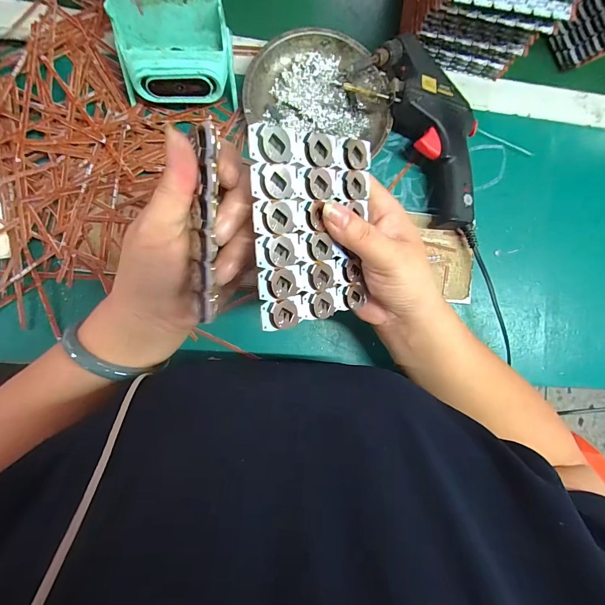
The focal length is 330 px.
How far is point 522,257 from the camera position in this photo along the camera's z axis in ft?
1.179

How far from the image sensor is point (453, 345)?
0.258 meters

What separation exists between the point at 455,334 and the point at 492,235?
0.163 metres

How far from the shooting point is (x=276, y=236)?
175 mm

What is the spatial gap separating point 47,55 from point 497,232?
1.555 ft

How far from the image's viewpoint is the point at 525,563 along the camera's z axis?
0.138m

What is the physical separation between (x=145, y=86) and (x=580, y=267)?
0.479 metres

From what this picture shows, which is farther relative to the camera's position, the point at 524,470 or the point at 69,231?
the point at 69,231

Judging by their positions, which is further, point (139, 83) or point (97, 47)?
point (97, 47)

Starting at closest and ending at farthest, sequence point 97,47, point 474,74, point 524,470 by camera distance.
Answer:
point 524,470
point 97,47
point 474,74

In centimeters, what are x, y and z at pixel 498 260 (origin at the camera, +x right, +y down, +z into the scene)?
(21.2, -4.6, 35.4)

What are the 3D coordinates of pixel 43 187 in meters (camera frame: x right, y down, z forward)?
(-0.231, -0.103, 0.291)

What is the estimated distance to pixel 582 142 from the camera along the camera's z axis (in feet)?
1.238

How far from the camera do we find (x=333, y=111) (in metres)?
0.334

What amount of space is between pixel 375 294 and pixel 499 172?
259 mm

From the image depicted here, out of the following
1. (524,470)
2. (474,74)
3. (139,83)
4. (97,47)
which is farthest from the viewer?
(474,74)

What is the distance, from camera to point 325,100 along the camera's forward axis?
1.088ft

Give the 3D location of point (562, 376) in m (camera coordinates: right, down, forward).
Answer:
(0.289, 0.082, 0.364)

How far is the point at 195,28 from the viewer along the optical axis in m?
0.277

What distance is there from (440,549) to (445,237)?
280 millimetres

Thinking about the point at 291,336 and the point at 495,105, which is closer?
the point at 291,336

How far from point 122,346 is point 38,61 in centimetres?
28.5

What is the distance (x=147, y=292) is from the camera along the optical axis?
200 mm
